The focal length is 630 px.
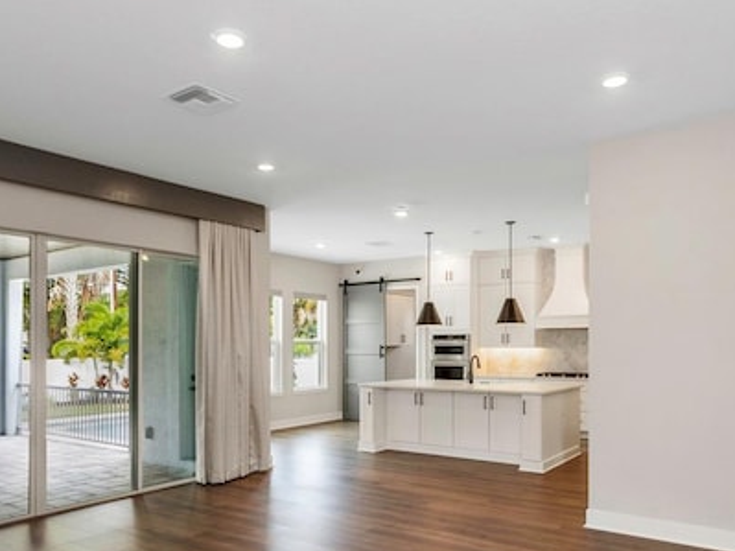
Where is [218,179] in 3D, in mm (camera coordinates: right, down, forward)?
(-1299, -826, 5612)

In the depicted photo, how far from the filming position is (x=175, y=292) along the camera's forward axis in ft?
19.6

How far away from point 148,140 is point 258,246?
7.45 feet

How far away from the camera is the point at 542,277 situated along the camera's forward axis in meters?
9.10

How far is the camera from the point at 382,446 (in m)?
7.38

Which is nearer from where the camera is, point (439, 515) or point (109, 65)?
point (109, 65)

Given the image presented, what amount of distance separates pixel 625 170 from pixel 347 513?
3202mm

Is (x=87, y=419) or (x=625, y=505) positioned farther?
(x=87, y=419)

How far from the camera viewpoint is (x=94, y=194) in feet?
16.8

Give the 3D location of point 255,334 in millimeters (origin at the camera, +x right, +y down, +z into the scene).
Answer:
(-1147, 617, 6455)

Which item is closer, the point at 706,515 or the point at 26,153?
the point at 706,515

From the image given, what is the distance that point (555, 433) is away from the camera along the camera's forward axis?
6.54m

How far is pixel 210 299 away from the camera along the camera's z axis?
6.05 m

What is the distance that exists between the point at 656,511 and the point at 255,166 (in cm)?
389

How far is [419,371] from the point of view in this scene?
32.3ft

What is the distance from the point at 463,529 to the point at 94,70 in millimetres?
3609

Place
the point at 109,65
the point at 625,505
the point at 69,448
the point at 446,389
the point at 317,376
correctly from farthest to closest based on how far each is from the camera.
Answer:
the point at 317,376 > the point at 446,389 > the point at 69,448 > the point at 625,505 > the point at 109,65

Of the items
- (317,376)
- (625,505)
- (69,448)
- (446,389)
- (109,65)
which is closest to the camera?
(109,65)

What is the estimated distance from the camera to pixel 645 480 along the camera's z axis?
398cm

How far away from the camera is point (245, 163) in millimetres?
5047

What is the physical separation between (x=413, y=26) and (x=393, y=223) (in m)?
4.55

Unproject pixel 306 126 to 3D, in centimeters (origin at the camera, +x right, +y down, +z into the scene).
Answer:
(-39, -96, 415)

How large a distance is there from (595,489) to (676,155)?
2310 millimetres
